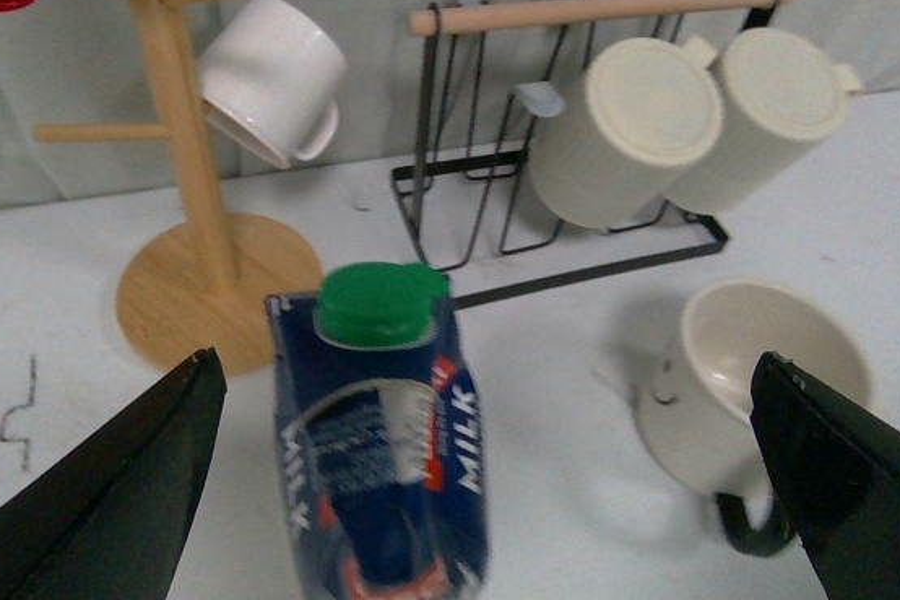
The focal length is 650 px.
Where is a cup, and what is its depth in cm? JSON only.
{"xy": [273, 70], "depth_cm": 32.2}
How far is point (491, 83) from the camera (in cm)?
45.6
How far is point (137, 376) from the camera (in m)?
0.372
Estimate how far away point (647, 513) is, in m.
0.337
